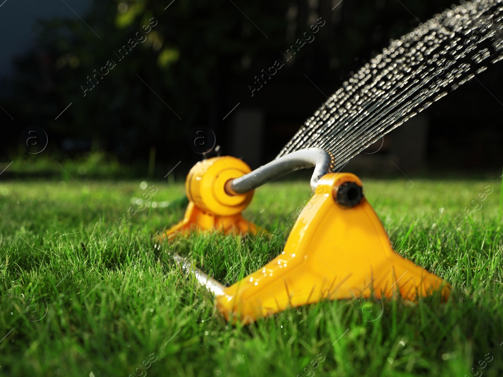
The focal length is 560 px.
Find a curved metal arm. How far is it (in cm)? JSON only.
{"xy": [284, 169], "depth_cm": 62.4}
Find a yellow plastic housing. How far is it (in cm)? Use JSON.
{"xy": [328, 261], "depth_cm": 50.3}
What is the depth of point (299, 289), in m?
0.494
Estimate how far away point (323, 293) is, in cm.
49.4
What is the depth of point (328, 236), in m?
0.501
